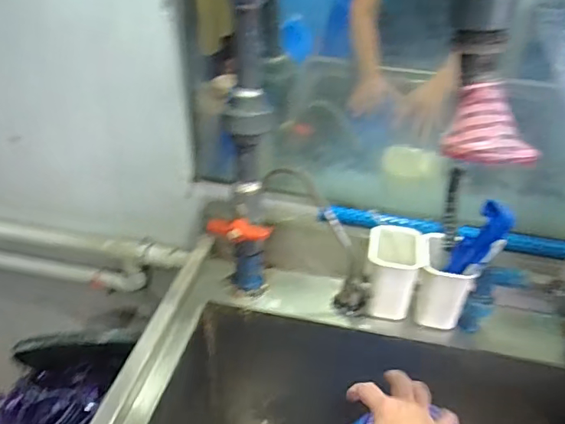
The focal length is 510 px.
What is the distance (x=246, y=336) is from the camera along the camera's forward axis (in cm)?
113.2

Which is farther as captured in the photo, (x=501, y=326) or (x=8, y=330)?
(x=8, y=330)

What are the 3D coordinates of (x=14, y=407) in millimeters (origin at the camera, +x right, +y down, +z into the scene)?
(-462, 337, 870)

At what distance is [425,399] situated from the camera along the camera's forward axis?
53.9 centimetres

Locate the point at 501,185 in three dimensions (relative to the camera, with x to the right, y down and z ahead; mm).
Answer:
(338, -41, 782)

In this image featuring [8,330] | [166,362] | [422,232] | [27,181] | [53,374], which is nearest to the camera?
[166,362]

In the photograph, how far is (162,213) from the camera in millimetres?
1049

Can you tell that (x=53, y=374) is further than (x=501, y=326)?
Yes

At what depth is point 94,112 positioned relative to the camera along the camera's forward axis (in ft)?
3.093

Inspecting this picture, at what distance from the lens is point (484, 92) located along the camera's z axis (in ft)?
1.192

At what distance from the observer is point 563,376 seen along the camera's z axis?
32.02 inches

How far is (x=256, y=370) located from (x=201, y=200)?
0.430 metres

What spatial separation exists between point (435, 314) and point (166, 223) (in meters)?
0.565

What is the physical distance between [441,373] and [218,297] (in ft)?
2.726

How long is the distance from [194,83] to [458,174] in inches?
16.75

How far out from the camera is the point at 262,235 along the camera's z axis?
725mm

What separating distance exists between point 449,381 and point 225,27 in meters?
1.074

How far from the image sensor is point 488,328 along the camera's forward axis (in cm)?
76.9

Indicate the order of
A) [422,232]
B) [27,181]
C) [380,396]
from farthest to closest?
[27,181]
[422,232]
[380,396]

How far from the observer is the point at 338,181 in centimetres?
84.1

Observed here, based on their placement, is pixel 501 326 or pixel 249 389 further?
pixel 249 389

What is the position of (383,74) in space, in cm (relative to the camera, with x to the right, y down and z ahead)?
(29.1, -39.4, 144.8)

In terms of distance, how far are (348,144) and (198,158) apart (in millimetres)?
263
